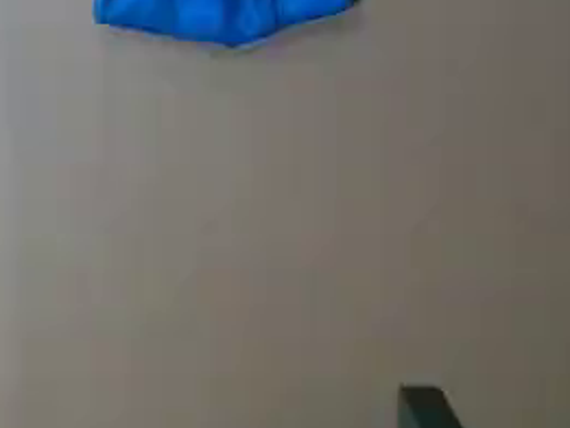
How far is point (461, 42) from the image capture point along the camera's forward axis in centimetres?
56.7

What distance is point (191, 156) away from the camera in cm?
57.9

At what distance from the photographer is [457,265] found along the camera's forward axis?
628 millimetres

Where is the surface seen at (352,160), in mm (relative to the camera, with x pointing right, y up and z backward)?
(46, 38, -591)

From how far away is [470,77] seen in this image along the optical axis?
0.577 meters

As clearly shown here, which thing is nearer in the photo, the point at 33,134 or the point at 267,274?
the point at 33,134

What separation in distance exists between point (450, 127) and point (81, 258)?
10.74 inches

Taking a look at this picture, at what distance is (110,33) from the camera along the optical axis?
0.541 m

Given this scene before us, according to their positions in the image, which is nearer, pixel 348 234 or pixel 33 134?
pixel 33 134

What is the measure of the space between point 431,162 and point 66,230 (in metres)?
0.258

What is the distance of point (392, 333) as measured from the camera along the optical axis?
64.5 cm

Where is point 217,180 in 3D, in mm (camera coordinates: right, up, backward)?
(-47, 24, -587)

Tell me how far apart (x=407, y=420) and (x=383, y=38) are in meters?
0.449

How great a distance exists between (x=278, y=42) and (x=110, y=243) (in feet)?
0.606

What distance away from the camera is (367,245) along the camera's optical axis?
616 millimetres

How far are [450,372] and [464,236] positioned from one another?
0.356ft

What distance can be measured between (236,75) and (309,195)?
10.0 cm

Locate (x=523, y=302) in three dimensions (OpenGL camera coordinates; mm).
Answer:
(170, -62, -645)

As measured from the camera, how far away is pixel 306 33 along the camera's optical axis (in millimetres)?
554

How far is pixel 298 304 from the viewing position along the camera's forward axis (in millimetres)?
629
